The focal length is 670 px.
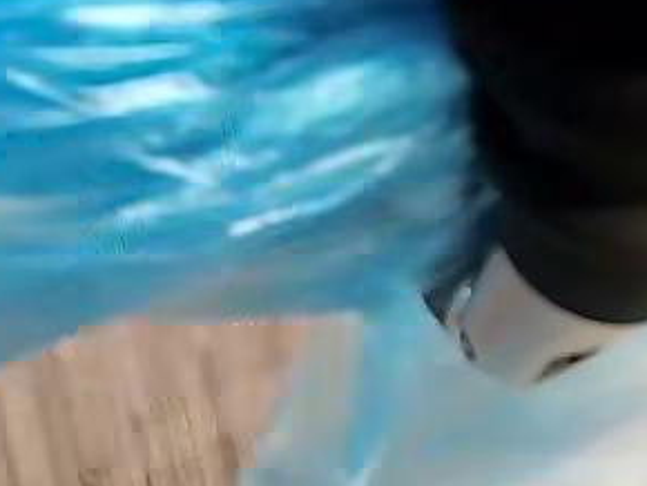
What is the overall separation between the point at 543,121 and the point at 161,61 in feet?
0.104

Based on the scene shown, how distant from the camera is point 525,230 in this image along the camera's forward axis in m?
0.067

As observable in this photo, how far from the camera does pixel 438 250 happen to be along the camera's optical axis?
0.082m

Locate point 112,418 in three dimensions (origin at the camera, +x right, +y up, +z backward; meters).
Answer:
(-0.245, -0.207, -0.807)

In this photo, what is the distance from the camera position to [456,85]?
6.6cm

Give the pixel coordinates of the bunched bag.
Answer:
(54, 90)

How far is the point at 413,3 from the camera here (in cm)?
6.2

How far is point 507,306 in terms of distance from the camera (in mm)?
81

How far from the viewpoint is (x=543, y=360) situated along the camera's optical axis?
9.2 centimetres

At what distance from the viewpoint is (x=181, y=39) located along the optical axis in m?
0.058

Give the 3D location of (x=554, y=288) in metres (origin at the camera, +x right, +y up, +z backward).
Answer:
(0.026, -0.005, -0.072)

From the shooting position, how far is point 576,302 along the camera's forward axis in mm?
75
